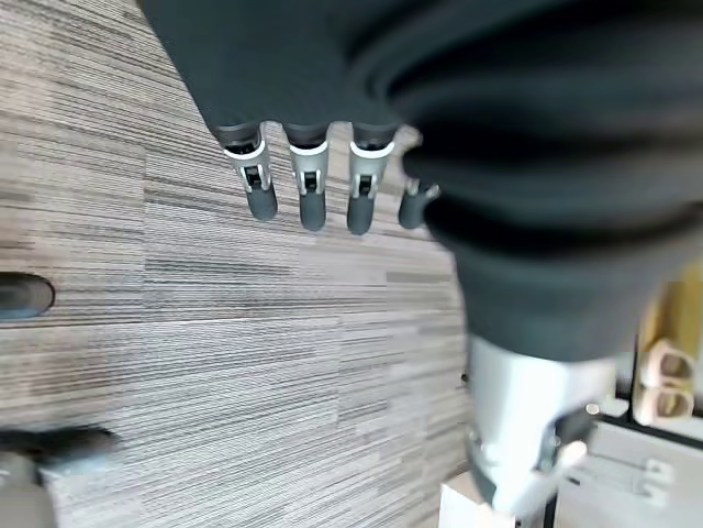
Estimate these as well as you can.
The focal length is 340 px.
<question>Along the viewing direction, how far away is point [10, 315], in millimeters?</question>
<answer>Around 424 millimeters.</answer>
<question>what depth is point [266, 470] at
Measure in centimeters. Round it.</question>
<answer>Its depth is about 72 centimeters.</answer>
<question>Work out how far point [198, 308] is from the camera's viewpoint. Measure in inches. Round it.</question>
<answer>The camera is 24 inches from point [198, 308].</answer>
